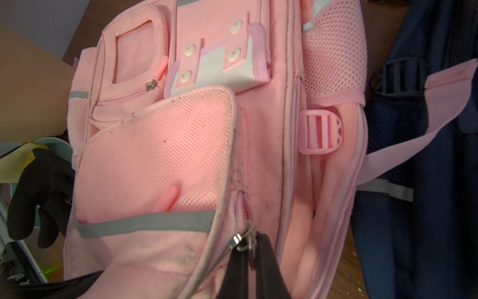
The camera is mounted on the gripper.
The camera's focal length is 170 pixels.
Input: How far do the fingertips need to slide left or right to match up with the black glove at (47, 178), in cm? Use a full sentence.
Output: Compared with the fingertips, the black glove at (47, 178) sits off to the side by 32.7 cm left.
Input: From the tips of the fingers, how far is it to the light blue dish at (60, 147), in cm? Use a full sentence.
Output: Distance from the claw tips to the light blue dish at (60, 147) is estimated at 42.3 cm.
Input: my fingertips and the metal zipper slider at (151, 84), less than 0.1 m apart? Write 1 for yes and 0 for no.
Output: 0
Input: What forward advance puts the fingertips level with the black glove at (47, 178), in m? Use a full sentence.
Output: For the fingertips to be even with the black glove at (47, 178), the arm must advance 0.170 m.
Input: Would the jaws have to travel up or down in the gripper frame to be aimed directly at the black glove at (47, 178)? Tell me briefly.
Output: Move down.
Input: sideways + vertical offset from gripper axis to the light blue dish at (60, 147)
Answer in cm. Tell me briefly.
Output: The gripper should go 35.1 cm left and 5.6 cm down.
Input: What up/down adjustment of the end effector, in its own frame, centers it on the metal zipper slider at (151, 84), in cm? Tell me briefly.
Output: Go 6.5 cm up.
